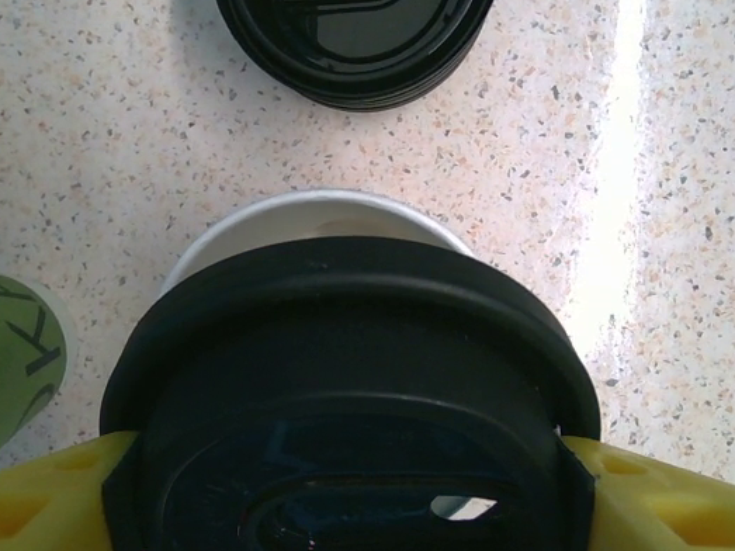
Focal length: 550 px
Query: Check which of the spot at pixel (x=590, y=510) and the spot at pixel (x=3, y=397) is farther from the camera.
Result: spot at pixel (x=3, y=397)
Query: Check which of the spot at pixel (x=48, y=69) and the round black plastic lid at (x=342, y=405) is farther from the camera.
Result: spot at pixel (x=48, y=69)
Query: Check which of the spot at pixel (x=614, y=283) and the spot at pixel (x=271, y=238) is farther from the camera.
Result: spot at pixel (x=614, y=283)
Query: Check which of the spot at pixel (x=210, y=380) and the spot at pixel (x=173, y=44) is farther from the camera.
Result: spot at pixel (x=173, y=44)
